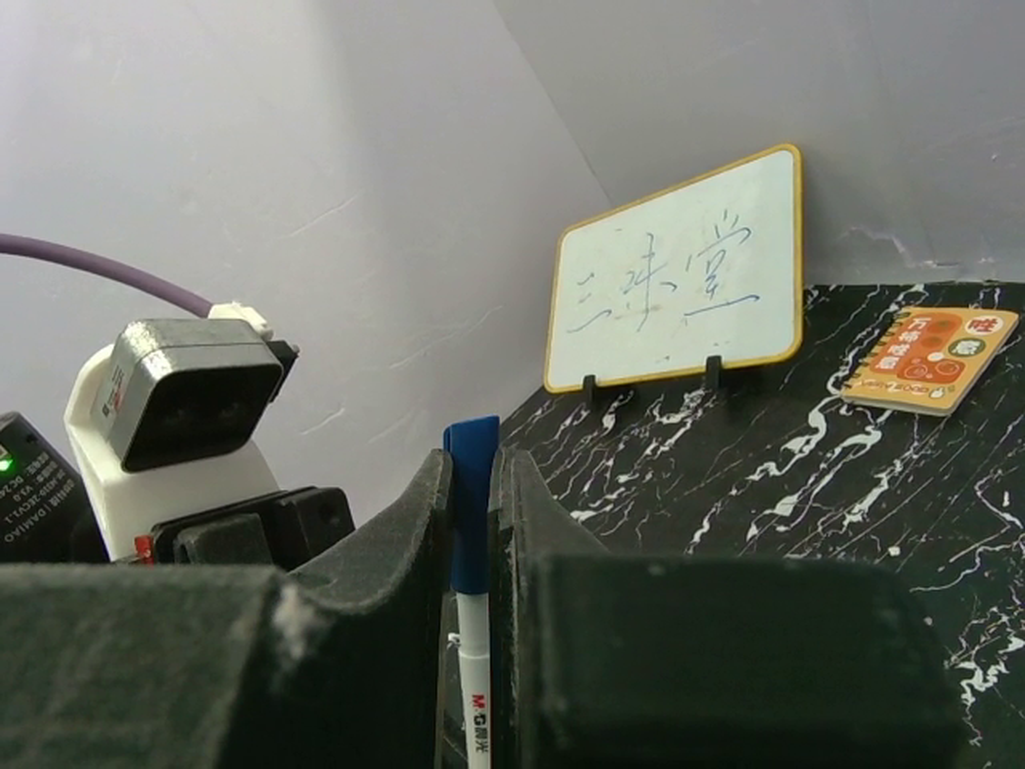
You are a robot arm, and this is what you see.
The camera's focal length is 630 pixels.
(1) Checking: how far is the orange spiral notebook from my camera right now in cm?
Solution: 44.6 cm
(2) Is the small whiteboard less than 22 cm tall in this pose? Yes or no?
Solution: Yes
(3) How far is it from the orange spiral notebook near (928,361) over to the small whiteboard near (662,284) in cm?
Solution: 25.8 cm
